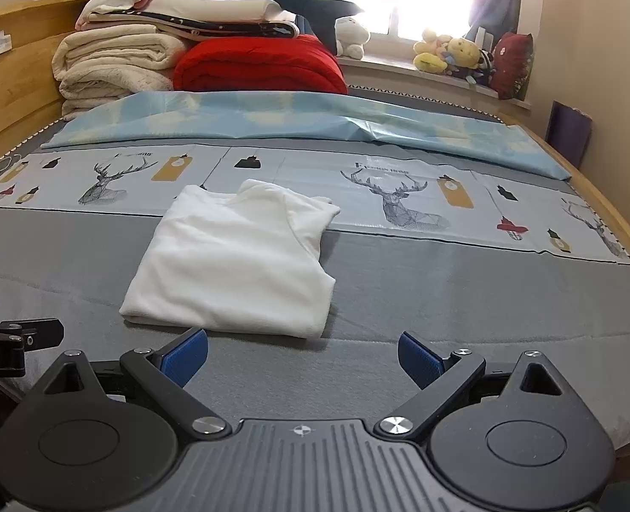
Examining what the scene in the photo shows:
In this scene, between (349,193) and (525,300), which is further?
(349,193)

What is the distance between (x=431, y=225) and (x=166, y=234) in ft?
1.355

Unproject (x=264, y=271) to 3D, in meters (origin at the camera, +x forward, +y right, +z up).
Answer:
(0.340, -0.054, -0.017)

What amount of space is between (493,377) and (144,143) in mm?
895

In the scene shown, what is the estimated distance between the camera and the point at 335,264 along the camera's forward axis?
16.59 inches

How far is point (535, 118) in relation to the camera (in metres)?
1.195

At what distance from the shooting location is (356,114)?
2.872ft

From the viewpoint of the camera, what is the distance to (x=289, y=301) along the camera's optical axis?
12.68 inches

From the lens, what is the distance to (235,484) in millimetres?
41

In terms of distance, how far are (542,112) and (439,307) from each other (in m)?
1.459

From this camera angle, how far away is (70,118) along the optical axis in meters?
0.893

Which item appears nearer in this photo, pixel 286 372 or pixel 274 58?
pixel 286 372

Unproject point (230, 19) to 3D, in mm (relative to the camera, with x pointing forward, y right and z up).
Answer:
(802, -268, 774)

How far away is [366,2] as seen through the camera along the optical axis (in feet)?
5.364

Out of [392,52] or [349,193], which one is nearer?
[349,193]

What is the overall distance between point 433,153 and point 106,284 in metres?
0.790

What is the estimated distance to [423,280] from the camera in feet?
1.345

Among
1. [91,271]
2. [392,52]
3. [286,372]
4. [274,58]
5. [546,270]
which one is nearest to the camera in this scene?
[286,372]

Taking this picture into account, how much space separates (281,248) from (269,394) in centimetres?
16.7

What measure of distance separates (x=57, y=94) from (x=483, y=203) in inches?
60.00

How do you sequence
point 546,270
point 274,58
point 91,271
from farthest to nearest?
1. point 274,58
2. point 546,270
3. point 91,271

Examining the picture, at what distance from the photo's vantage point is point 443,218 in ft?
1.750

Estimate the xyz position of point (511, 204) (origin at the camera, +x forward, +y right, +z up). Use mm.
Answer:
(610, 440, 116)
